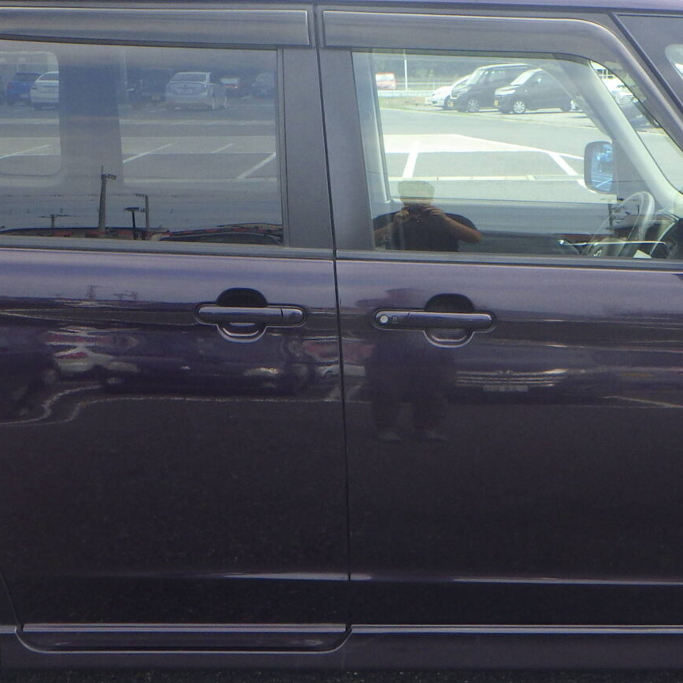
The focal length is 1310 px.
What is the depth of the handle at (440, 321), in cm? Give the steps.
Edges: (373, 319), (493, 322)
True size: about 24.4 cm
Apparent size = sqrt((493 - 373)^2 + (322 - 319)^2) = 120 px
Depth = focal length * true size / apparent size = 1310 * 24.4 / 120 = 266.4 cm
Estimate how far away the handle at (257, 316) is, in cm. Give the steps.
Edges: (197, 315), (304, 316)
True size: about 21.9 cm
Apparent size = sqrt((304 - 197)^2 + (316 - 315)^2) = 107 px
Depth = focal length * true size / apparent size = 1310 * 21.9 / 107 = 268.1 cm
